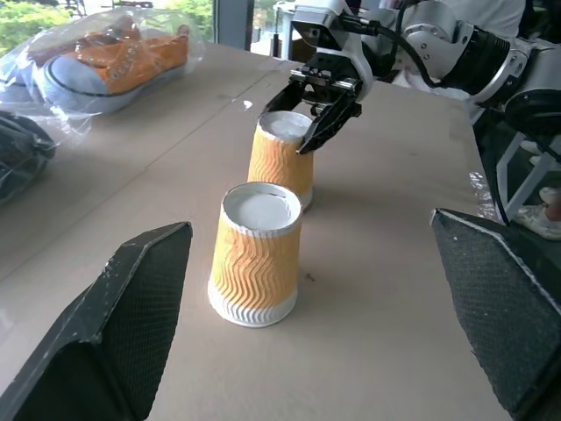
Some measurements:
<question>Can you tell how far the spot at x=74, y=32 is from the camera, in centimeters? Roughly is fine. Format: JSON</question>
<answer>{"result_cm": 49}</answer>
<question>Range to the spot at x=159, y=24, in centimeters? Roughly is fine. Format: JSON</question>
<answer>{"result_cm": 58}</answer>
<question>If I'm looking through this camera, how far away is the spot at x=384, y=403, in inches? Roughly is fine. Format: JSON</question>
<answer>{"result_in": 9}</answer>
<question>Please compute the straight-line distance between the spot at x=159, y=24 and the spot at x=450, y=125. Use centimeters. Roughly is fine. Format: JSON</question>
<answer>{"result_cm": 52}</answer>
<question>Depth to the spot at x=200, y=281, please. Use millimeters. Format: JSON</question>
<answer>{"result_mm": 273}</answer>
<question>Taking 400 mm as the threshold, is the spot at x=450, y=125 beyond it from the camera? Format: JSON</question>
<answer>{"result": true}</answer>
